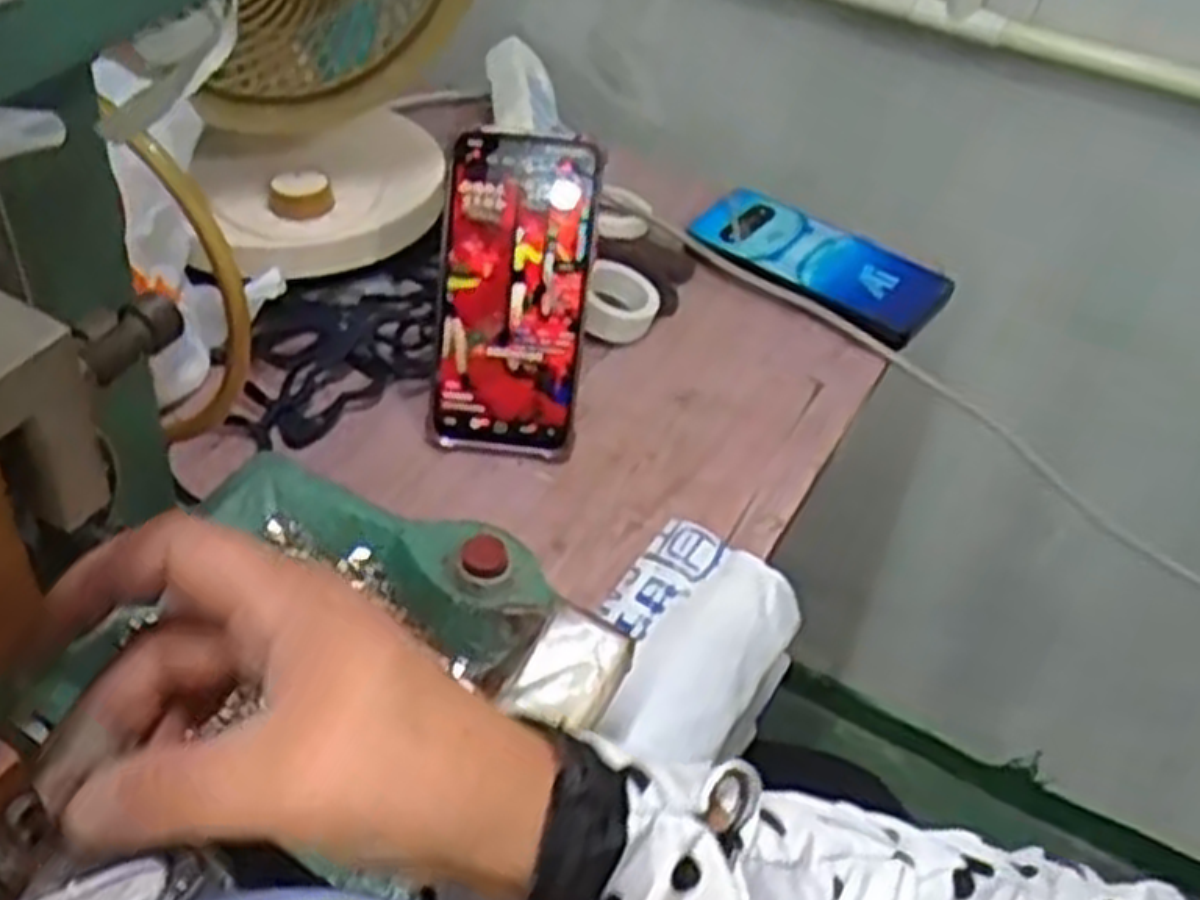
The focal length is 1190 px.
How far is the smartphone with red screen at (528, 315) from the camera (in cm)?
62.0
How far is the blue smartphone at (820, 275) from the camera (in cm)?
75.9
